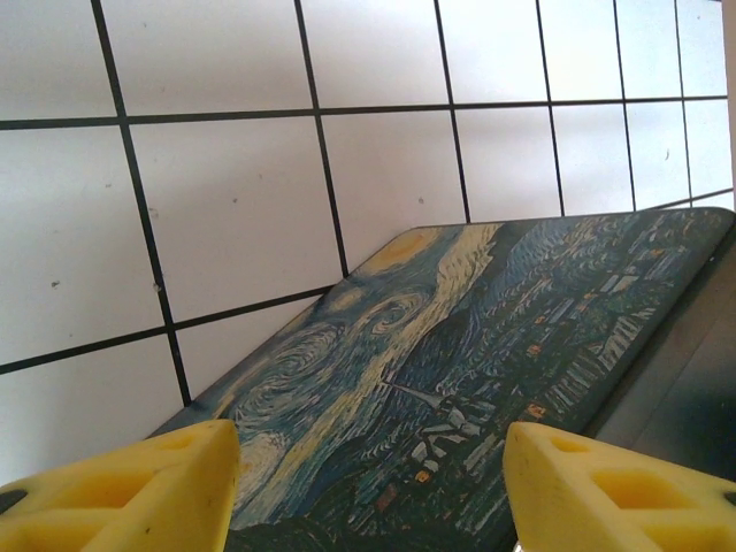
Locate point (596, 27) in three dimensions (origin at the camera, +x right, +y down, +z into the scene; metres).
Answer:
(0.193, -0.211, 0.377)

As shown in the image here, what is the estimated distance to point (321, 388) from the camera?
17.1 cm

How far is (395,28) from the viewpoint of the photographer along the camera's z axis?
0.281 m

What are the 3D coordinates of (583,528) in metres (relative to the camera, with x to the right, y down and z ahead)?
(0.030, 0.035, 0.063)

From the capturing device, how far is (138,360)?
21.6cm

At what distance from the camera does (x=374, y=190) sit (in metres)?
0.277

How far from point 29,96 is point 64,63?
0.82 inches

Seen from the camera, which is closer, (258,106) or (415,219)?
(258,106)

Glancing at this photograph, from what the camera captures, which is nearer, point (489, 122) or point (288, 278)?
point (288, 278)

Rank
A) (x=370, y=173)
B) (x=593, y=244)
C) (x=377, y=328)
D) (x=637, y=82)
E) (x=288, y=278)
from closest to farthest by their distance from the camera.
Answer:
(x=593, y=244), (x=377, y=328), (x=288, y=278), (x=370, y=173), (x=637, y=82)

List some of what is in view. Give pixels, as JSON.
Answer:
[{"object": "painted lid", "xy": [460, 380]}]

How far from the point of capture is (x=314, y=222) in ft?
0.848

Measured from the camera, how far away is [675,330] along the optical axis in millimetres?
116

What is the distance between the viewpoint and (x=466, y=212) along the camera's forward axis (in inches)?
12.34

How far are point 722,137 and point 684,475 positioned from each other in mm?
569

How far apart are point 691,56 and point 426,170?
1.182 feet

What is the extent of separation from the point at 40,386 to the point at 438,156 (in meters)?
0.251

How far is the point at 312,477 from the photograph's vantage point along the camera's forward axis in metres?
0.130
